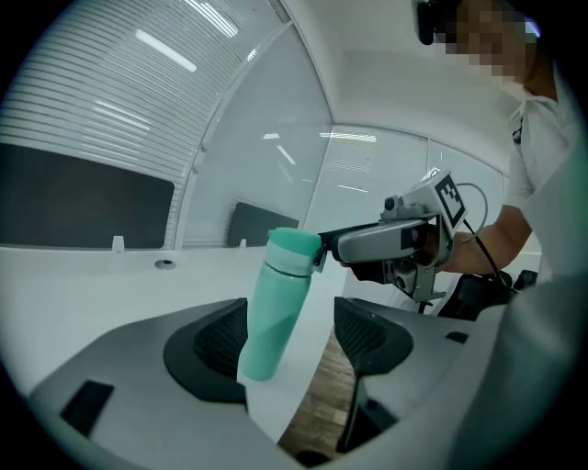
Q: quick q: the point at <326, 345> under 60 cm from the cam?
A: yes
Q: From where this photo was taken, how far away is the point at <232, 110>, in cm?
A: 48.1
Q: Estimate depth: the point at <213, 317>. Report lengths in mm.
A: 54
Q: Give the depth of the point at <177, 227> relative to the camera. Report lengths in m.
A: 0.447
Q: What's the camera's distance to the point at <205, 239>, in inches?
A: 23.3
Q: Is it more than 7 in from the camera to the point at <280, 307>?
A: no
